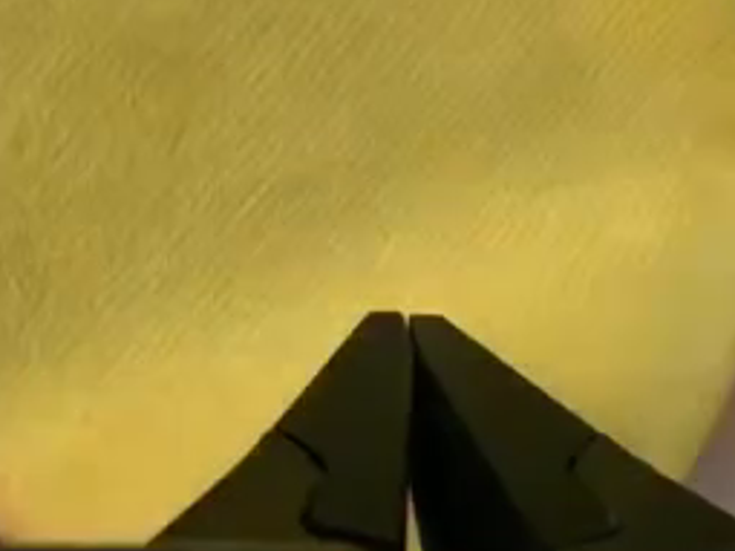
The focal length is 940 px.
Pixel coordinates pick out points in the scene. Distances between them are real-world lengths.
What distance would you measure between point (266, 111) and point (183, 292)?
3.0 cm

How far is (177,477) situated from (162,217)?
0.127 feet

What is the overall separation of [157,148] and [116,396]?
3.7cm

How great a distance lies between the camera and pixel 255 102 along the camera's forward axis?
0.138m

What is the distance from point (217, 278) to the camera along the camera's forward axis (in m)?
0.141

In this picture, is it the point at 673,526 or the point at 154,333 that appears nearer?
the point at 673,526

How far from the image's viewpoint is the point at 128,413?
139mm

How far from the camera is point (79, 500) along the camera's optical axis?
0.454ft

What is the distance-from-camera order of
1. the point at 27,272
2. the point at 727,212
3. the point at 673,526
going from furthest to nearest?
1. the point at 727,212
2. the point at 27,272
3. the point at 673,526

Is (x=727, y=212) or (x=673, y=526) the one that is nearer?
(x=673, y=526)

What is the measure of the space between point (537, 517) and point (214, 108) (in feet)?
0.295

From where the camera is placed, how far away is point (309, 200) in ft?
0.469

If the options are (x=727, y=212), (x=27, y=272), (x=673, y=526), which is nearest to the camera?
(x=673, y=526)

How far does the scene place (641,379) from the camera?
0.162 meters

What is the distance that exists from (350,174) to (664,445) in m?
0.074

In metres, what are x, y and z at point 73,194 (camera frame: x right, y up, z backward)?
(-0.042, 0.012, -0.132)

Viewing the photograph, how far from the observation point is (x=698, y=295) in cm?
16.2

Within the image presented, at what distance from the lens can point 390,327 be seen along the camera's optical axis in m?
0.102

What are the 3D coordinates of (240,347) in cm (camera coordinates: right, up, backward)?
(-1.9, -1.1, -14.3)

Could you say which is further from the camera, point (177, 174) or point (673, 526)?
point (177, 174)

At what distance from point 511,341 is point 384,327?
5.7 cm

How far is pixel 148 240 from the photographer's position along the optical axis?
5.38 inches

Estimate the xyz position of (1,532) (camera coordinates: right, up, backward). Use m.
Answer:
(-0.053, -0.037, -0.136)
